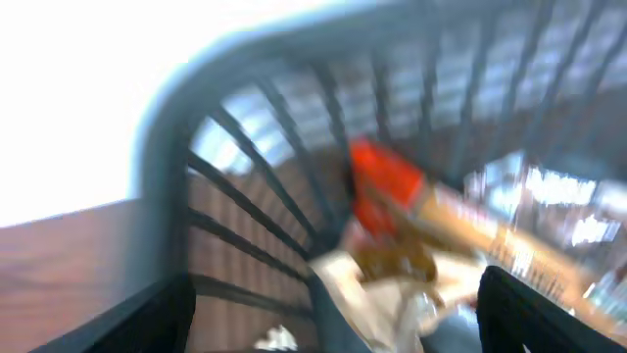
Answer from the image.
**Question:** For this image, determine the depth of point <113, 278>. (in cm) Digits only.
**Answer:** 43.2

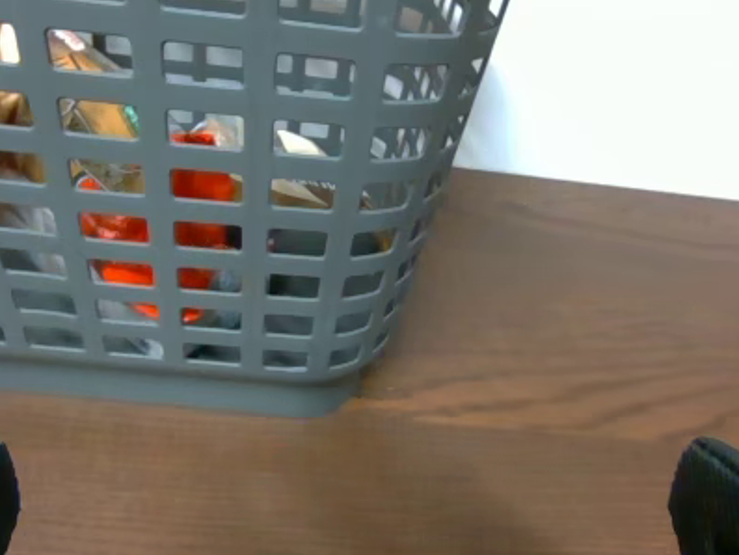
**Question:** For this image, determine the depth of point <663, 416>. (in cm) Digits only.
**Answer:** 36.3

